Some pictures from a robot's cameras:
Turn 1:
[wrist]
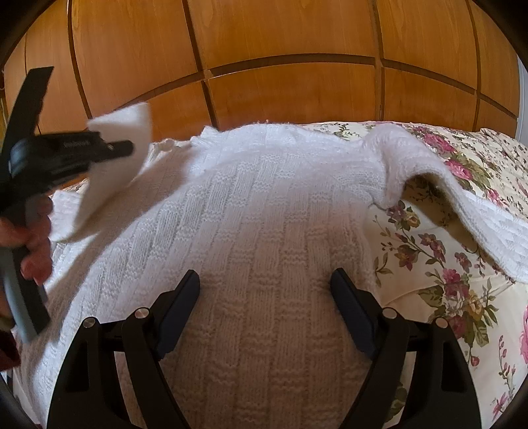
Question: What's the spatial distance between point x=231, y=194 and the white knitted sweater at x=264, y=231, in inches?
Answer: 1.9in.

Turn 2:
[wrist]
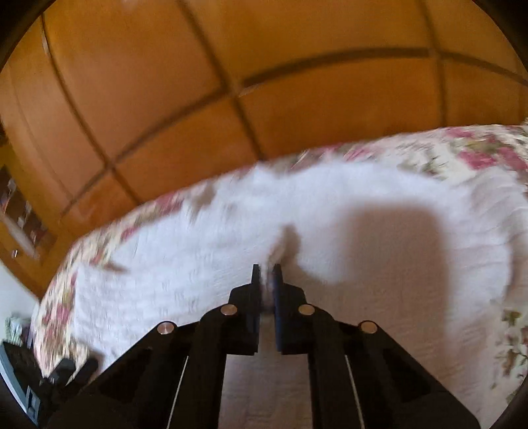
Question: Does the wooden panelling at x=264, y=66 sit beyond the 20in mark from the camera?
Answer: No.

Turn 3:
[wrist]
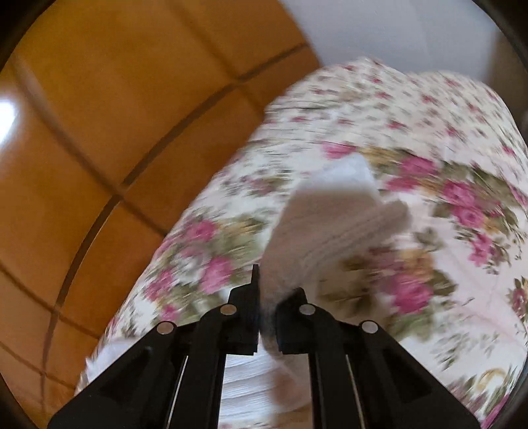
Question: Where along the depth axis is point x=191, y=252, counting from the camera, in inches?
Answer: 11.8in.

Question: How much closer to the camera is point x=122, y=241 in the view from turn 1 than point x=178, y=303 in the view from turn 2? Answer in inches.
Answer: 0.9in.

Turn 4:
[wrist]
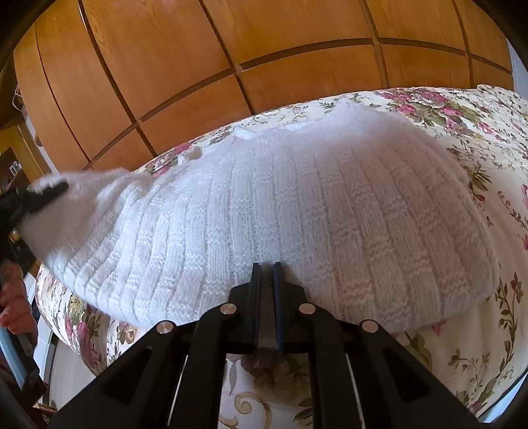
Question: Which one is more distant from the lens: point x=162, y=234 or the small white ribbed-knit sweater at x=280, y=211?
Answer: Point x=162, y=234.

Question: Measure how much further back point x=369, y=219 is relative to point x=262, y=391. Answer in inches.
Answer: 1.0in.

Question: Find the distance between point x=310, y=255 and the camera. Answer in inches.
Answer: 4.1in.

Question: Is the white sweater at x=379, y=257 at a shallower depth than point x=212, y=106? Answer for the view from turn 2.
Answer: Yes.

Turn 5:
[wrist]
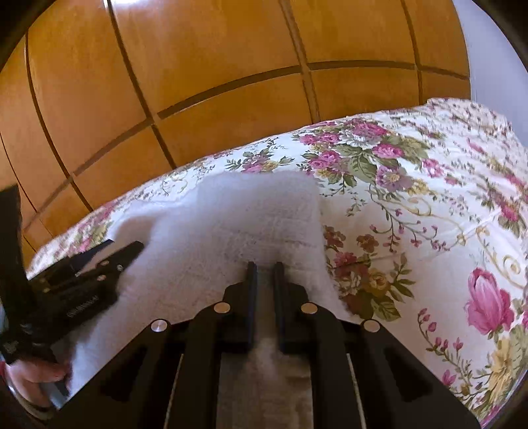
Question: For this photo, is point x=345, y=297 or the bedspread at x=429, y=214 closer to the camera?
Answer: Point x=345, y=297.

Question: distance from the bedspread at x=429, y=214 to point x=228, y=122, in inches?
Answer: 17.5in.

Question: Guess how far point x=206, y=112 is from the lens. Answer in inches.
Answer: 16.4in.

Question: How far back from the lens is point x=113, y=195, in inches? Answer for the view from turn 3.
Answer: 13.5in.

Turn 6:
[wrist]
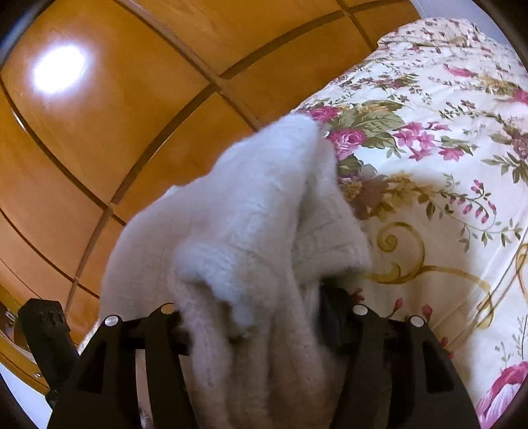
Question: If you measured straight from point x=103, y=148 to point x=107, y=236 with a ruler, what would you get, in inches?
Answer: 9.4in.

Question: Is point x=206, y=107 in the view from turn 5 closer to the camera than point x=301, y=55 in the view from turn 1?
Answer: No.

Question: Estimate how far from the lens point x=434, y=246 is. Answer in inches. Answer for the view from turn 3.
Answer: 4.9in.

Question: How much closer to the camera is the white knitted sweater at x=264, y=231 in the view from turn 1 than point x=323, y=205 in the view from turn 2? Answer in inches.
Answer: 1.4in.

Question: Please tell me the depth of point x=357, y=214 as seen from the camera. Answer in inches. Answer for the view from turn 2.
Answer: 6.1in.

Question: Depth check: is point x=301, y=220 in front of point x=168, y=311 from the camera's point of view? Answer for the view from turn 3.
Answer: Yes.

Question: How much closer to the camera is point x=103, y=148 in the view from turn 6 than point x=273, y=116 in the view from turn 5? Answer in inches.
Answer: 4.9in.

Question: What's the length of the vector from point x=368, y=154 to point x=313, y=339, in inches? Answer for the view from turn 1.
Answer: 6.6in.

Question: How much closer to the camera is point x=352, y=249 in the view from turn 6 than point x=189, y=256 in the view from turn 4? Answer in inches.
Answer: 1.4in.

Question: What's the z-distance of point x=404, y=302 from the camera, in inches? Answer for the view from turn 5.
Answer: 4.1in.

